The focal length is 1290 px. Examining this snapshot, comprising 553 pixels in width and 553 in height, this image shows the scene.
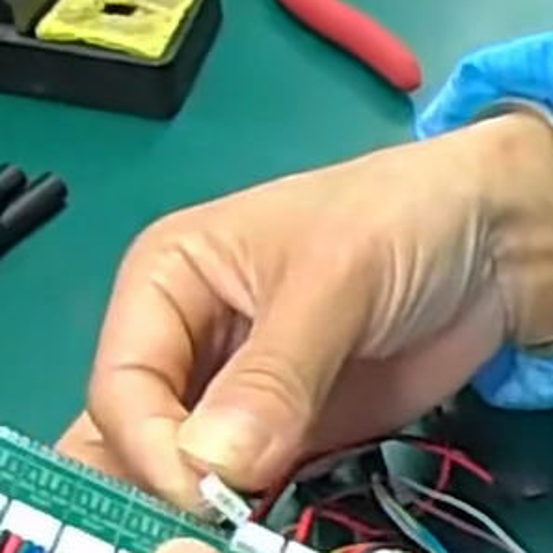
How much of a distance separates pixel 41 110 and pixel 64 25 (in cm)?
3.4

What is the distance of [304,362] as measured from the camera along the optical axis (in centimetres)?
25.4

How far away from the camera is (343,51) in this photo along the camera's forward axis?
0.505m

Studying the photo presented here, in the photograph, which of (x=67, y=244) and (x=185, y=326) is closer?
(x=185, y=326)

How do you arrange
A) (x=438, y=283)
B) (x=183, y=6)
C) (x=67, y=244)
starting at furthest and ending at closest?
(x=183, y=6)
(x=67, y=244)
(x=438, y=283)

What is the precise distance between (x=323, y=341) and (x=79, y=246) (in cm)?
20.1

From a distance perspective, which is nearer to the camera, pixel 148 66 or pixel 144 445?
pixel 144 445

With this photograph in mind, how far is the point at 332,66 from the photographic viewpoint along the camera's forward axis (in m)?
0.504

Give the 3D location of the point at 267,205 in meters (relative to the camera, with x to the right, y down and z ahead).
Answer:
(-0.002, -0.016, 0.288)

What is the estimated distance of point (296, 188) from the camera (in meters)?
0.290

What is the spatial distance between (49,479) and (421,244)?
0.305 feet

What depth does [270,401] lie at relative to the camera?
0.248 metres

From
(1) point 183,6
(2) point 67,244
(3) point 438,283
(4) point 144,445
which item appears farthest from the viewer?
(1) point 183,6

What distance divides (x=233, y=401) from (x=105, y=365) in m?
0.034

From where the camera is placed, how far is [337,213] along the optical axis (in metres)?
0.275

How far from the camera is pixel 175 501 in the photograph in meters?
0.235

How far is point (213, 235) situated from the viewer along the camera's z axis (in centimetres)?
28.4

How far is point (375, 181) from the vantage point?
0.937ft

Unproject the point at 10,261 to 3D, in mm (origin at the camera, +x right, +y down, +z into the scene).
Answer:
(-87, -5, 428)

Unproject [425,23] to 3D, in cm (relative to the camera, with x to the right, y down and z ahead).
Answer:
(6.7, -11.4, 57.7)

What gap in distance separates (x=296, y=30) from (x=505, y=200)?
0.772 ft

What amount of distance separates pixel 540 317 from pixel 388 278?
2.49 inches

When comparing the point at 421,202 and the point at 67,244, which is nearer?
the point at 421,202
